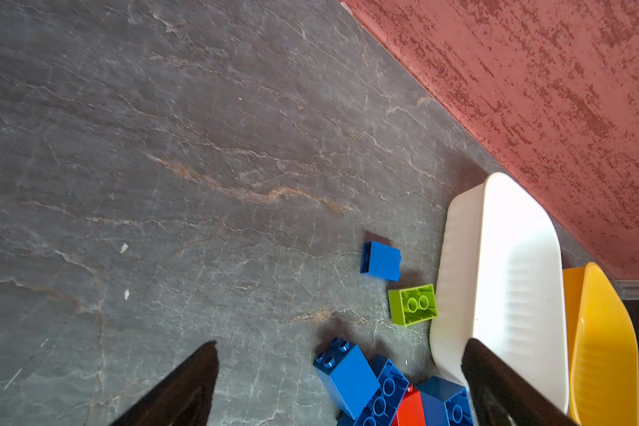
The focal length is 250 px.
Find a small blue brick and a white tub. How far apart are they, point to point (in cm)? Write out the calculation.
Small blue brick: at (380, 261), depth ≈ 25.3 cm
White tub: at (460, 230), depth ≈ 29.6 cm
Offset across the image ≈ 10.6 cm
Depth offset = 29.6 − 25.3 = 4.3 cm
Total distance = √(offset across the image² + depth offset²) = √(10.6² + 4.3²) = 11.4 cm
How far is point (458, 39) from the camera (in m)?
0.348
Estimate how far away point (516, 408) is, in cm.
6.8
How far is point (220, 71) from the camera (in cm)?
23.5
